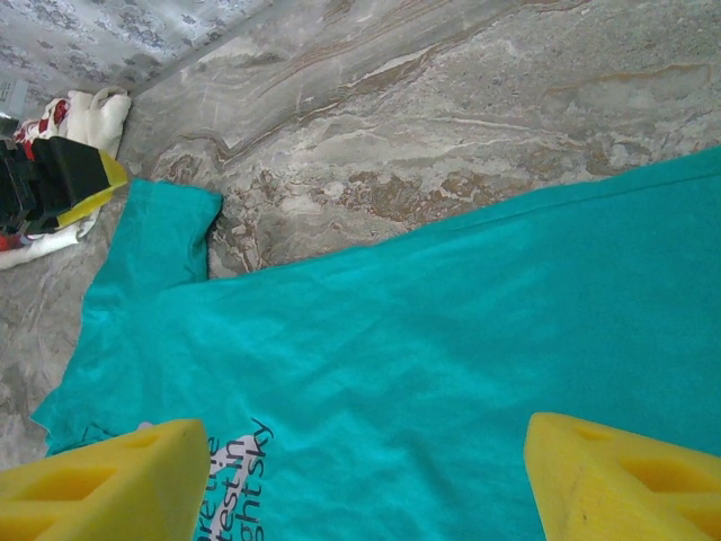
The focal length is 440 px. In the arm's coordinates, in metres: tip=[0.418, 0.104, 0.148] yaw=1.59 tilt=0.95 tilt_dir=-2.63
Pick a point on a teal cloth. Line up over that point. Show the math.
Teal cloth: at (384, 372)
Where the gripper would land: (527, 434)
Offset right in the image ≈ -0.071 m
Offset up in the image ≈ 0.033 m
Image right, in the arm's axes = (cos(yaw), sin(yaw)) = (cos(1.59), sin(1.59)) = (-0.019, 1.000)
Image up, in the arm's axes = (-sin(yaw), cos(yaw)) = (-1.000, -0.019)
Move = offset right * image right + offset up * image up = -0.071 * (-0.019, 1.000) + 0.033 * (-1.000, -0.019) = (-0.032, -0.072) m
Target = tip + move = (0.418, 0.104) + (-0.032, -0.072) = (0.386, 0.032) m
Distance to move = sqrt((-0.032)^2 + (-0.072)^2) = 0.079 m
Already lined up (within 0.02 m)? 0.079 >= 0.02, so no
